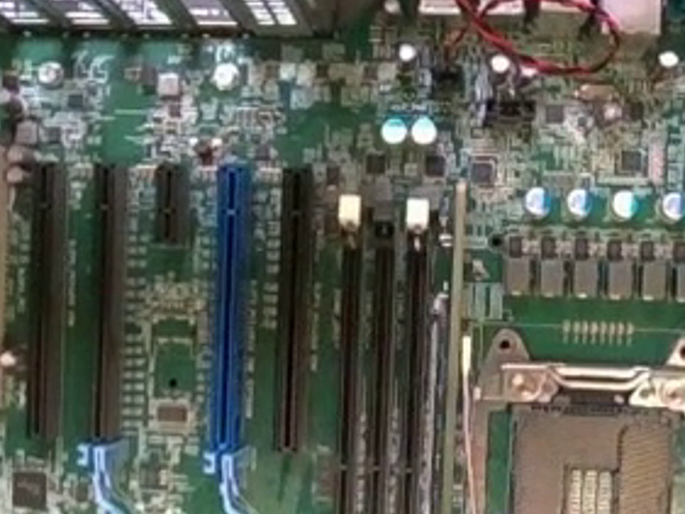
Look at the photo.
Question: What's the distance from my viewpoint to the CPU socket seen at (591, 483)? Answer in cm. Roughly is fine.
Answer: approximately 29 centimetres

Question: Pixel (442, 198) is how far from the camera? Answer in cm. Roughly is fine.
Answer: approximately 31 centimetres

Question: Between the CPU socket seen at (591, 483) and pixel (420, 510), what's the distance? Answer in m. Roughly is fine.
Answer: approximately 0.05 metres

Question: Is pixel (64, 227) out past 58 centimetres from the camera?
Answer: nope

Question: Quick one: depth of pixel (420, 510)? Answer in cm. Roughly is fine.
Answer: approximately 30 centimetres

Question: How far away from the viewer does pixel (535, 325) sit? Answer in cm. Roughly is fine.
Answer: approximately 30 centimetres

